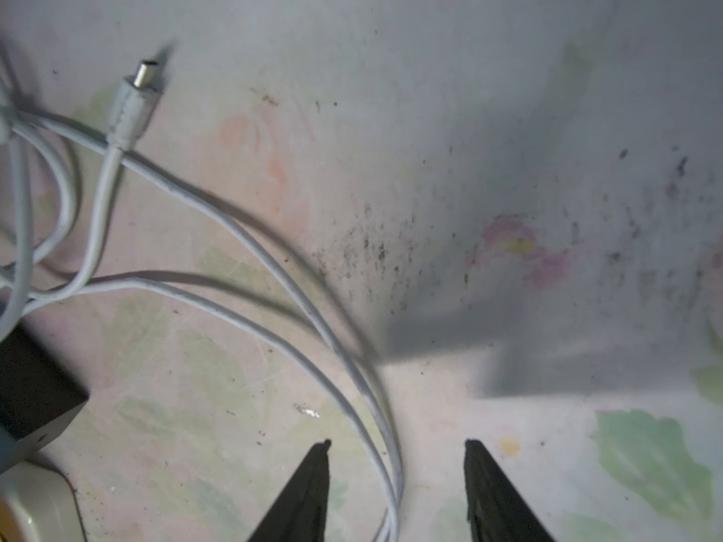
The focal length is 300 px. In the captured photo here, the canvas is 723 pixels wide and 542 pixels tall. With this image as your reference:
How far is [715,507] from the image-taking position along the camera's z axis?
91mm

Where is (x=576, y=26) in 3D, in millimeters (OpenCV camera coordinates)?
(55, -57, 74)

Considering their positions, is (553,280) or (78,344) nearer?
(553,280)

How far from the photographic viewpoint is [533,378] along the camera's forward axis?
3.88 inches

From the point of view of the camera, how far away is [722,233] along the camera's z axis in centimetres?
7.4

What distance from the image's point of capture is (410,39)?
0.09 metres

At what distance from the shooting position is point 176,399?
15.2 centimetres

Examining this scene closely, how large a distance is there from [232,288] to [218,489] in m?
0.11

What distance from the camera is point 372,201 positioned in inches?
3.94

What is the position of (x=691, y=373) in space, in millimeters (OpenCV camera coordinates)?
(102, 29, 83)

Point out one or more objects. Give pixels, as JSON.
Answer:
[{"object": "cable", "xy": [370, 401]}, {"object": "black charger block", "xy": [8, 399]}]

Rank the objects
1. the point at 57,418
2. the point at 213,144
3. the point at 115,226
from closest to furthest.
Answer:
the point at 213,144 → the point at 115,226 → the point at 57,418

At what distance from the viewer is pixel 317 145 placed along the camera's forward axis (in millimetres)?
101

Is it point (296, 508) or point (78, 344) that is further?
point (78, 344)

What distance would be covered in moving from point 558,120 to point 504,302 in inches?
2.00

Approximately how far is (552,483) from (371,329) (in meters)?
0.09

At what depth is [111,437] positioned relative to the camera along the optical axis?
0.576 feet

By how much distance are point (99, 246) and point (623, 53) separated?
0.19 metres
